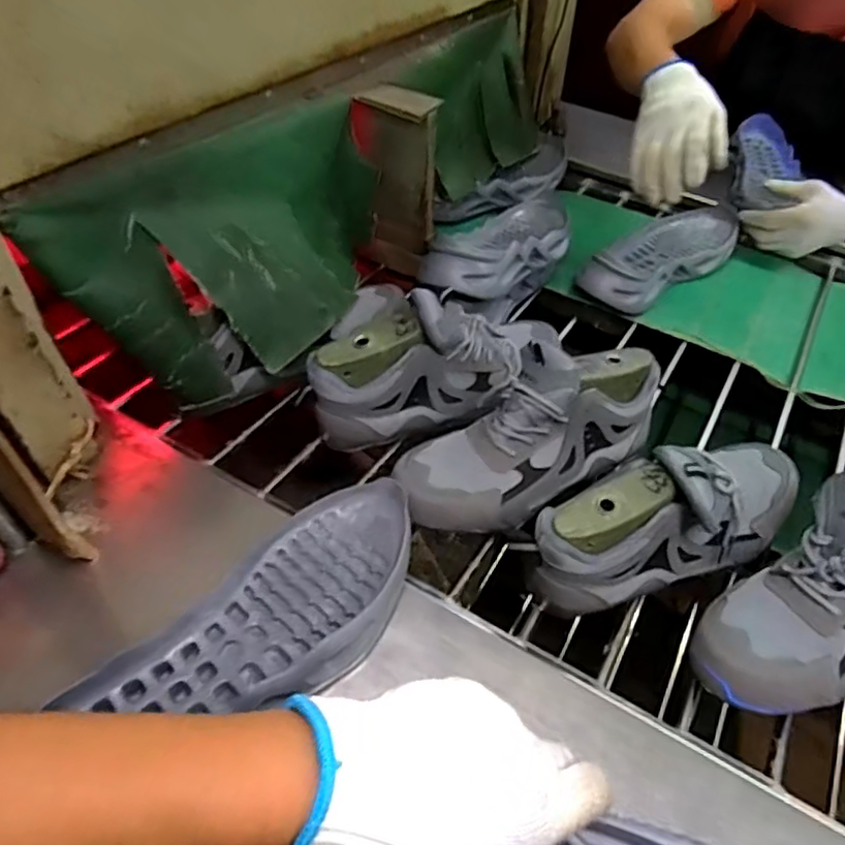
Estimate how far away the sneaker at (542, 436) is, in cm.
57.0
